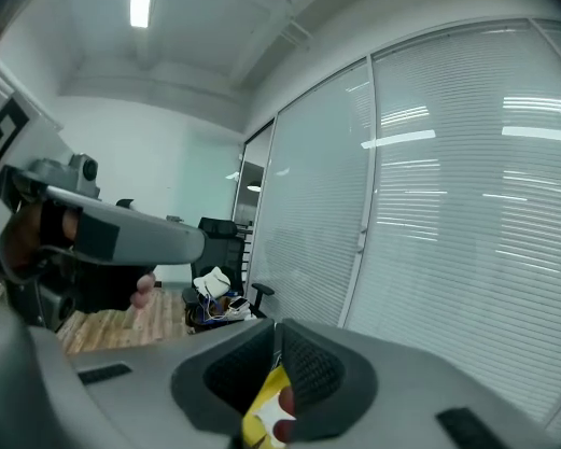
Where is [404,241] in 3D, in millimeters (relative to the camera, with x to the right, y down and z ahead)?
(499, 62, 566)

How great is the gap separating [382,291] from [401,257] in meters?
0.160

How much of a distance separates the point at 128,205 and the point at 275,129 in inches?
74.80

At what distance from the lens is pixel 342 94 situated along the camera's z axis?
3.025ft

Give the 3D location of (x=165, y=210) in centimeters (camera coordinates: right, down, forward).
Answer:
(-153.3, -20.9, 188.6)

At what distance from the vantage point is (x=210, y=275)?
110.7 cm

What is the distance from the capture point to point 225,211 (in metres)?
2.326

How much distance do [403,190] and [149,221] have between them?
2.638ft

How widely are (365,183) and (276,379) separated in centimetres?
85.6

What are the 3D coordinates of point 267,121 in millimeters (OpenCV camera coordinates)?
(-143, -1235, 1773)

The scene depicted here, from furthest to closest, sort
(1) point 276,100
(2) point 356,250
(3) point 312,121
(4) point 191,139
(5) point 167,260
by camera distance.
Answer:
(4) point 191,139
(1) point 276,100
(3) point 312,121
(2) point 356,250
(5) point 167,260

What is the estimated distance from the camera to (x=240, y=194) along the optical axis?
7.840ft

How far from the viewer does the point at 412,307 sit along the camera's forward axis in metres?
0.480

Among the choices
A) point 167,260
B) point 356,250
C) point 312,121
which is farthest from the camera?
point 312,121

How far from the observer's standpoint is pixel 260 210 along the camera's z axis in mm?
1576

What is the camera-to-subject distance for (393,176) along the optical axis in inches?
25.12

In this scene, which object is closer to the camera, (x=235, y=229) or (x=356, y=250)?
(x=356, y=250)

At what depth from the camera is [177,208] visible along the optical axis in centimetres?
196.6

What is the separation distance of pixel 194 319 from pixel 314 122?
160.5 cm

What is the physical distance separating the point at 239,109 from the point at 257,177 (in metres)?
1.189

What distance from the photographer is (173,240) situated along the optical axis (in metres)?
0.082

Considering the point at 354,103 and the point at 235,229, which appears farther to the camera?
the point at 235,229

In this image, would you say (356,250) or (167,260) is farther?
(356,250)
